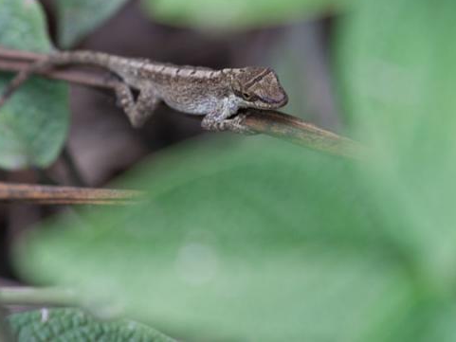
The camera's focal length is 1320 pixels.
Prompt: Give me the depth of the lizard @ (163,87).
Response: about 0.37 m

